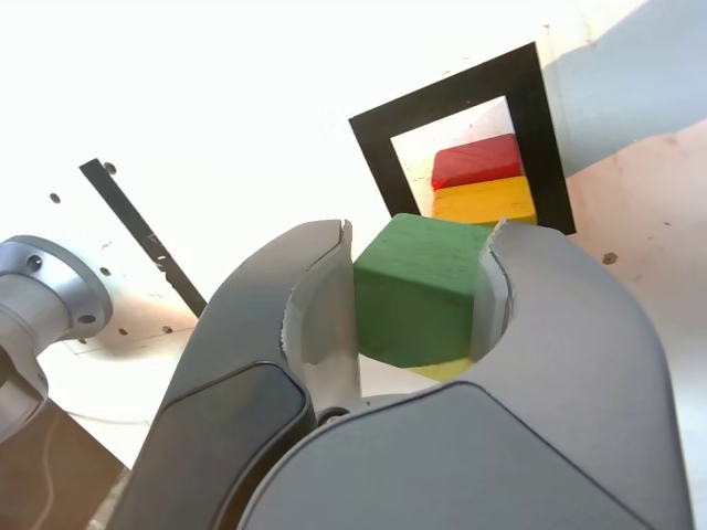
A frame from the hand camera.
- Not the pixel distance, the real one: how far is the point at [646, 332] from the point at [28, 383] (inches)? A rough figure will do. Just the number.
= 15
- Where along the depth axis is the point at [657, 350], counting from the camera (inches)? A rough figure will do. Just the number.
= 3
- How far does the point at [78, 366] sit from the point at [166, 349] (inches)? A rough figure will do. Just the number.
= 5
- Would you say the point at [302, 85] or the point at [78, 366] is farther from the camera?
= point at [78, 366]
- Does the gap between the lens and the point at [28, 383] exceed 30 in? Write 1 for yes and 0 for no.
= 0
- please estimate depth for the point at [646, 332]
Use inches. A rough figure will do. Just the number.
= 3
